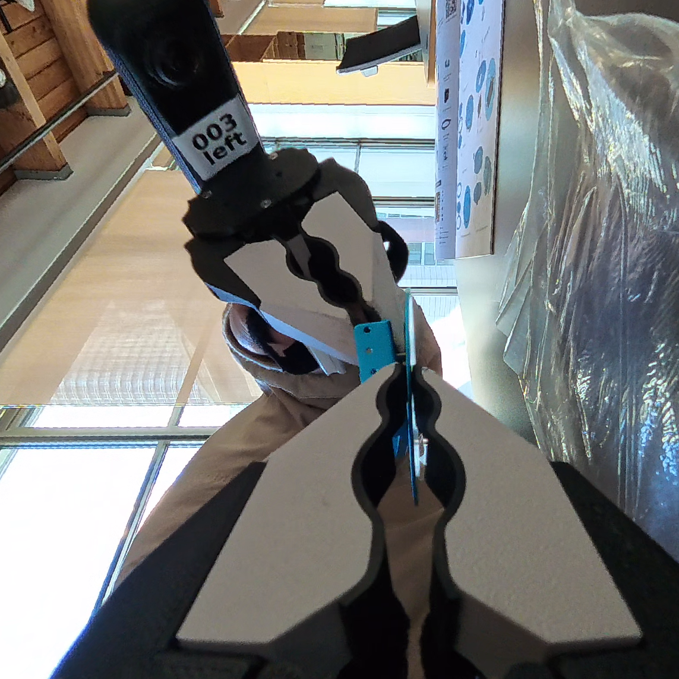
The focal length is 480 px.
i need the depth for the bracket @ (373, 341)
Measure in mm. Reply in plain English.
Answer: 171mm, roughly.
So how far away from us is point (179, 466) in this picture in mm? Reply in plain English.
Answer: About 2420mm.
Okay, how far behind point (319, 643) does point (45, 1) sit in mm? Reply in plain English.
Answer: Something like 4402mm.
the depth at point (336, 132) in mm? Reply in plain English.
Answer: About 4949mm from the camera.
Estimate the distance that separates point (416, 42) and the bracket @ (373, 341). Measure in mm. Reply in plain English.
Answer: I get 1562mm.
i need the depth for point (455, 607)
Measure in mm. Reply in plain English.
Answer: Its depth is about 62mm.
Tell me the distance from the camera to point (180, 675). Measure in mm. Reply in plain English.
Answer: Point (180, 675) sits about 58mm away.
Tell me the distance from the camera to point (416, 42). Measure in mm. Reply in plain English.
Answer: 1487mm, roughly.
